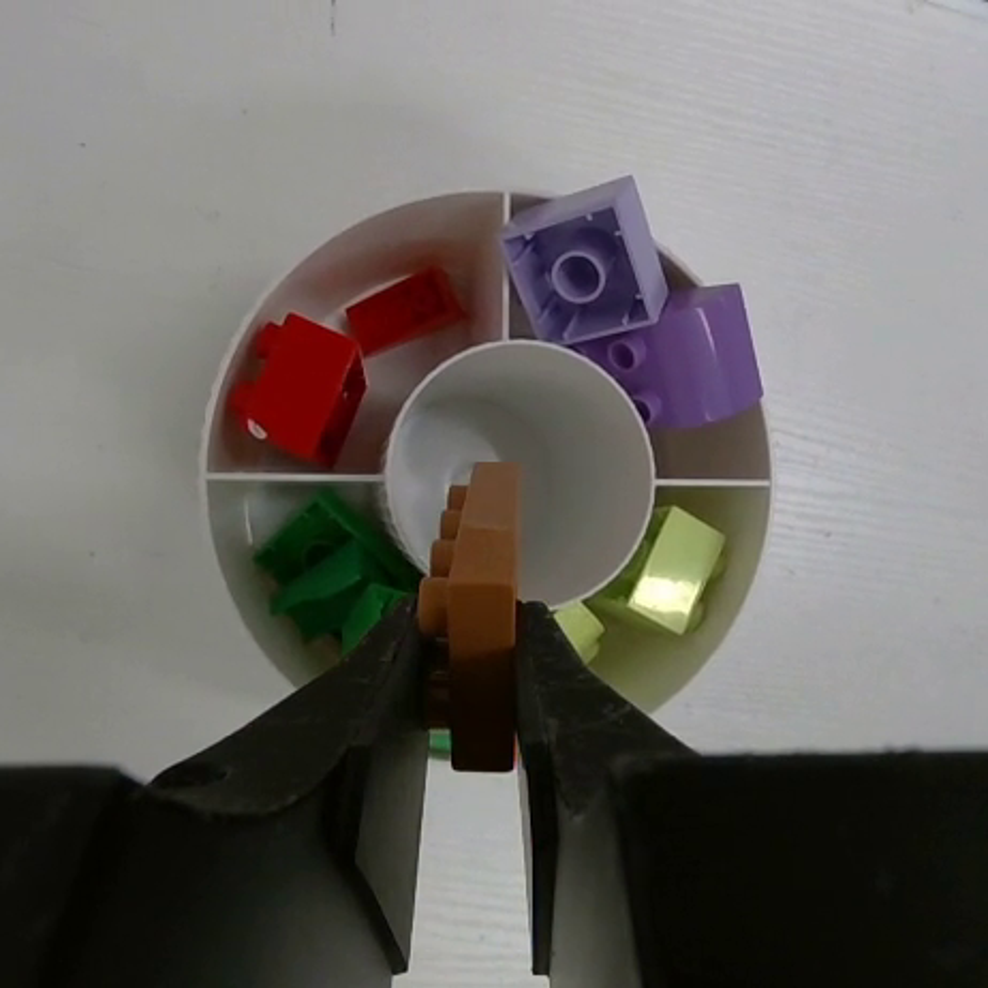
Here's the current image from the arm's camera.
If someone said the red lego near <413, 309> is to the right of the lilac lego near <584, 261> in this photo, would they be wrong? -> Yes.
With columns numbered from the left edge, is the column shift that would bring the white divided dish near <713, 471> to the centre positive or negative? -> Negative.
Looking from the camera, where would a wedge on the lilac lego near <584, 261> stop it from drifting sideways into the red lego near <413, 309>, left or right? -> Left.
